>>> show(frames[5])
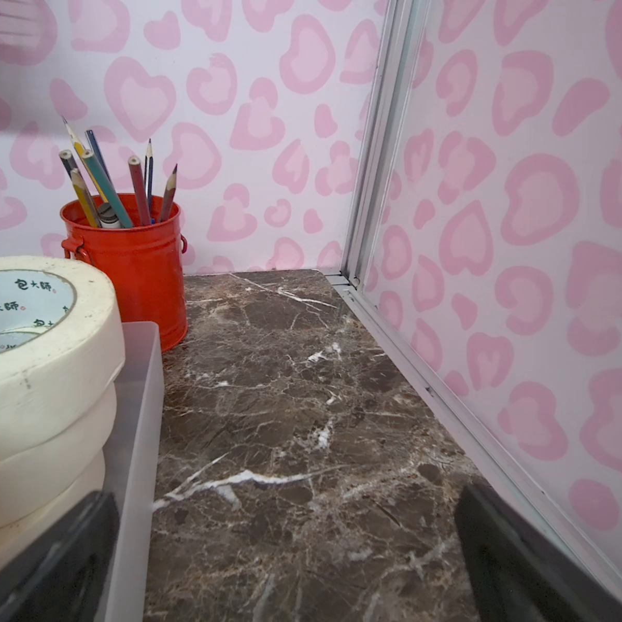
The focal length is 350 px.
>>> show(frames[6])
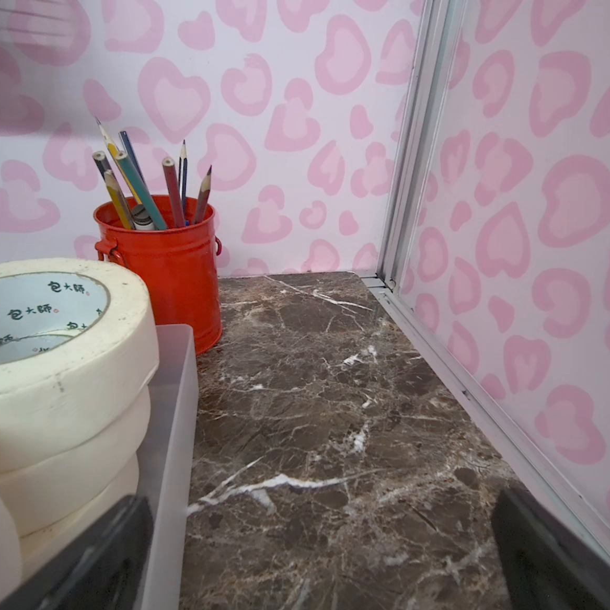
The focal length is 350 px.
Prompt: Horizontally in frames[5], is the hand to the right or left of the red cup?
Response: Right

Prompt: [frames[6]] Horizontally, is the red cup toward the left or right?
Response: Left

